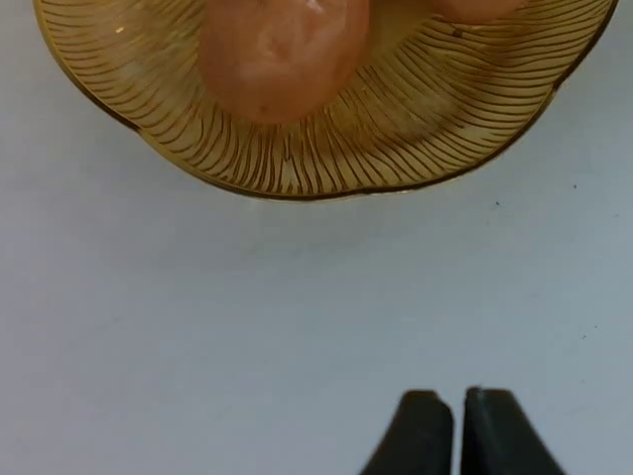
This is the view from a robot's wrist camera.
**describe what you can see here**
a see-through amber dish with a wavy edge sits on a pale surface, with some smooth orange-red roundish items in it. the dark tips of a gripper poke in from the bottom, and there are a few tiny dark specks on the surface.

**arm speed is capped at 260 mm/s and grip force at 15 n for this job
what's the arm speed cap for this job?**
the arm speed is capped at 260 mm/s.

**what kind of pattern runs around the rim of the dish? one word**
ridges

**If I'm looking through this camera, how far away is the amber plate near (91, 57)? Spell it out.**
thirty-nine centimetres

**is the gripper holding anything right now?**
no, the gripper isn't holding or touching anything.

